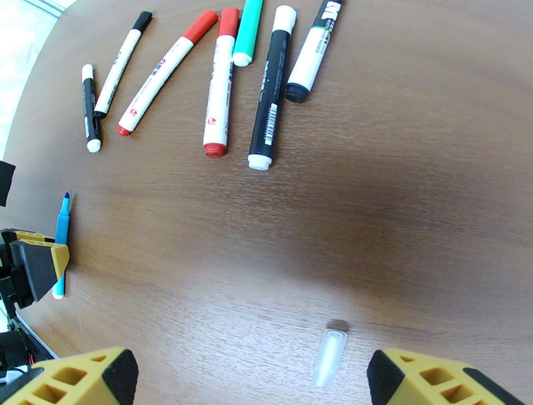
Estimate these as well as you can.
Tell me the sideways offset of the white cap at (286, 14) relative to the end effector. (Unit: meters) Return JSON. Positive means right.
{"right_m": 0.019}
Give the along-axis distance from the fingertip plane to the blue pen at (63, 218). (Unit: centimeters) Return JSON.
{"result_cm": 16.8}
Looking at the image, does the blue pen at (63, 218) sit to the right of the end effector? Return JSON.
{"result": false}
